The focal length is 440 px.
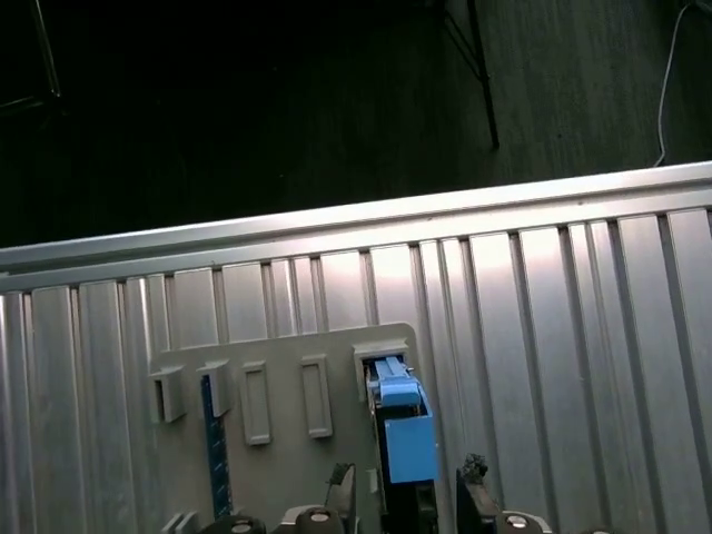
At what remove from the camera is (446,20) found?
1151mm

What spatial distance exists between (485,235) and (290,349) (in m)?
0.175

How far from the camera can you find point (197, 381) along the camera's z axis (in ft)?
1.086

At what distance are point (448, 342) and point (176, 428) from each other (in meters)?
0.218

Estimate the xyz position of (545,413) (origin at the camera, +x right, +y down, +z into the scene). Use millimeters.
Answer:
(148, 111, 342)

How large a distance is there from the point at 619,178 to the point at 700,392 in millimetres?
180

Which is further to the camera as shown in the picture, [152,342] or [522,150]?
[522,150]

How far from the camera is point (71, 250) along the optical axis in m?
0.340

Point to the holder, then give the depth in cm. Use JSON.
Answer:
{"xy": [284, 368], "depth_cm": 33.2}

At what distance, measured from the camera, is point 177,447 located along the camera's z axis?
33.1cm

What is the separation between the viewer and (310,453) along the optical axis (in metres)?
0.330

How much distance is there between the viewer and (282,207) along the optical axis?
3.692 ft

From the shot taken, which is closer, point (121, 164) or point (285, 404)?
point (285, 404)

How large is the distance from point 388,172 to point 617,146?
0.594 meters

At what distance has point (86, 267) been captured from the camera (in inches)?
13.41

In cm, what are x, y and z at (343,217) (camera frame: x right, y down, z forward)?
(-1.0, -4.2, 34.4)

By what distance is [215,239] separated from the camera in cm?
34.3

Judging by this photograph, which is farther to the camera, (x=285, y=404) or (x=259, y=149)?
(x=259, y=149)
